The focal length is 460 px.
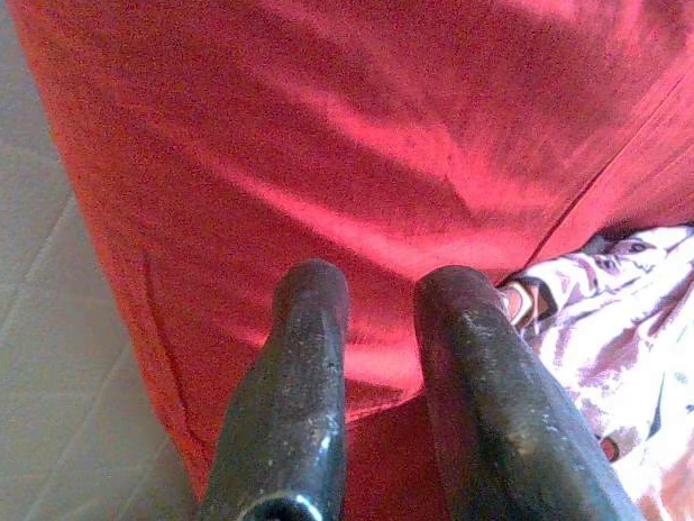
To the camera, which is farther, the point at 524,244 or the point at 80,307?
the point at 80,307

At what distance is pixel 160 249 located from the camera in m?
0.194

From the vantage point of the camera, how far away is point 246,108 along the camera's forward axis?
14.8 cm

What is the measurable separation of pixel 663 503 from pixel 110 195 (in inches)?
17.30

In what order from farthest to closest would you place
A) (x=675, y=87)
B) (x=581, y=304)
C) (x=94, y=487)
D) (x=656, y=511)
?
1. (x=94, y=487)
2. (x=581, y=304)
3. (x=656, y=511)
4. (x=675, y=87)

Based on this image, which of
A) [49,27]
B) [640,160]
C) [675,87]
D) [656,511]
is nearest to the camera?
[49,27]

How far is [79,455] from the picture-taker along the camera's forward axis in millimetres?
487

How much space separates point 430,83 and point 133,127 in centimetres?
10.5

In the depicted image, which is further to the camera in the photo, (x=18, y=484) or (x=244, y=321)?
(x=18, y=484)

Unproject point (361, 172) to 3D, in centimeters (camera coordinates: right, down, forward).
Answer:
(0.5, -3.4, 17.8)

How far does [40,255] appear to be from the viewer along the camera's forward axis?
1.147ft

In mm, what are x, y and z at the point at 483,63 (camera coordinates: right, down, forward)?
(49, -70, 160)

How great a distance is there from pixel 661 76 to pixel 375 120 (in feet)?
0.463

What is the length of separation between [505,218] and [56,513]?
596 millimetres

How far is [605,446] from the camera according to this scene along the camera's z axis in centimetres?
37.8

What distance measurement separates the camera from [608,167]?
0.266 metres

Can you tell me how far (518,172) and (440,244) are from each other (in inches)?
2.07

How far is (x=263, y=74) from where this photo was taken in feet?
0.463

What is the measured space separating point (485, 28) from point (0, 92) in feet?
0.976

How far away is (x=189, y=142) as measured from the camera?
15.6 centimetres

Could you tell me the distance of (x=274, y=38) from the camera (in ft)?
0.439

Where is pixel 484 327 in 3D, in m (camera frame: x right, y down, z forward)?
(0.021, 0.010, 0.070)

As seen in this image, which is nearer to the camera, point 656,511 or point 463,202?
point 463,202
